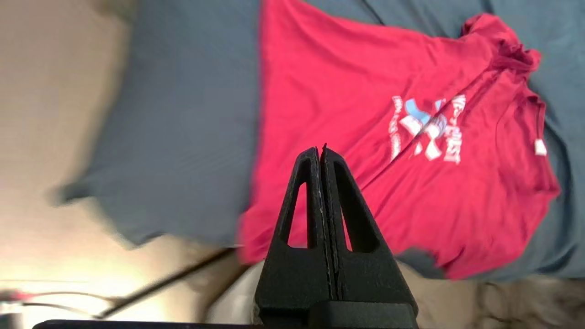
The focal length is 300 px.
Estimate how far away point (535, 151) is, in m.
0.54
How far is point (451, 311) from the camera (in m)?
1.08
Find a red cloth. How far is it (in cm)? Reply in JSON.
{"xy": [368, 83], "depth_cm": 45.0}
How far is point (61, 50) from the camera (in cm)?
88.0
